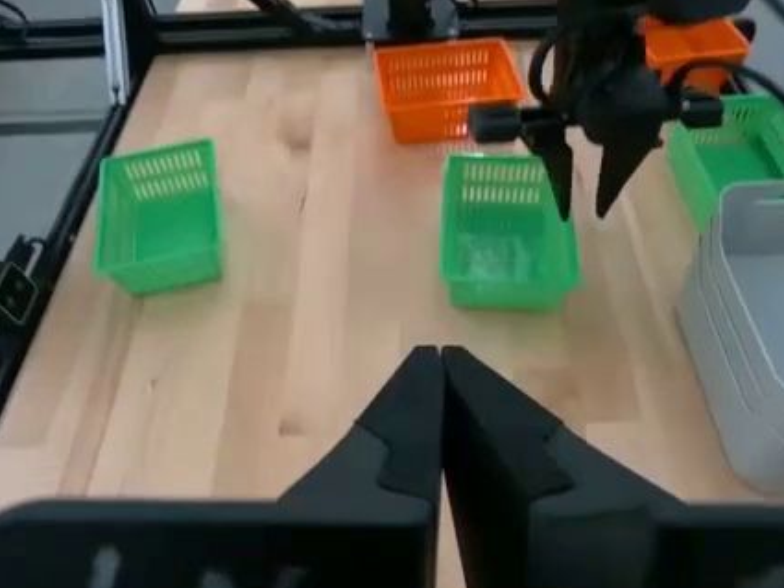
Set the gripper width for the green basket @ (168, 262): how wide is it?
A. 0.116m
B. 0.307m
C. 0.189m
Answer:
A
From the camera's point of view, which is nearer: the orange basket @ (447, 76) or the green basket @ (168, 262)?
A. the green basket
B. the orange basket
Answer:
A
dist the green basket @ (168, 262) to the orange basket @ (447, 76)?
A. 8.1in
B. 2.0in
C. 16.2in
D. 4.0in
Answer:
C
